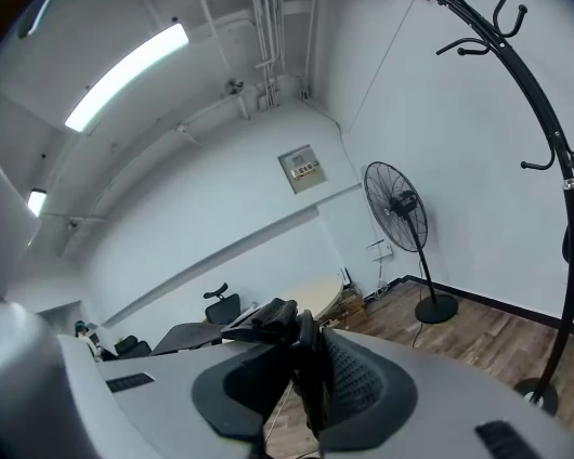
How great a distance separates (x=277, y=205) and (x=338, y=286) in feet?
4.769

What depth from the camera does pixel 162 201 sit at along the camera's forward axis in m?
2.283

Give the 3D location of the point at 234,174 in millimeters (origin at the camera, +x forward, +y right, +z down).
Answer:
(2285, -744, -779)

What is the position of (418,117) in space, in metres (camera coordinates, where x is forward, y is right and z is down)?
(0.966, 1.006, -0.943)

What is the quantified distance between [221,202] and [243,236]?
1.862ft

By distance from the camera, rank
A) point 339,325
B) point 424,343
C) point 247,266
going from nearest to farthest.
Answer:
point 424,343 < point 339,325 < point 247,266

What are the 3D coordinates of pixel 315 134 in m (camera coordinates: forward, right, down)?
(2.301, 0.399, -1.425)

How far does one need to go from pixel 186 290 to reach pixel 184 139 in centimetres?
226.9

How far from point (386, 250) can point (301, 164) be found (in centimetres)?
175.2

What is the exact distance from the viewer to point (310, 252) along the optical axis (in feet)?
7.342

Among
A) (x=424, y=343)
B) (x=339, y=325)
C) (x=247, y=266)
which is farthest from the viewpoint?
(x=247, y=266)

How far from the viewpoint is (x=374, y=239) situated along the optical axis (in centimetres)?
218.0

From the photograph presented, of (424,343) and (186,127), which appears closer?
(424,343)

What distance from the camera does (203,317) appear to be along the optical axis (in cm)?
216.2

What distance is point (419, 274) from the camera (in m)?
1.743

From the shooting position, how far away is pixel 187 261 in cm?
219.6

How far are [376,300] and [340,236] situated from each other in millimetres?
1093

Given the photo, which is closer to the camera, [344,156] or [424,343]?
[424,343]

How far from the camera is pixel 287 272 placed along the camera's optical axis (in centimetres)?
222.0

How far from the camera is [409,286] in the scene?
1.873m

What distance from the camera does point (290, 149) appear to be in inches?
90.49

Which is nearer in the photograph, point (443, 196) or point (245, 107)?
point (443, 196)

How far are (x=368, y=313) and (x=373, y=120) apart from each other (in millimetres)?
2363
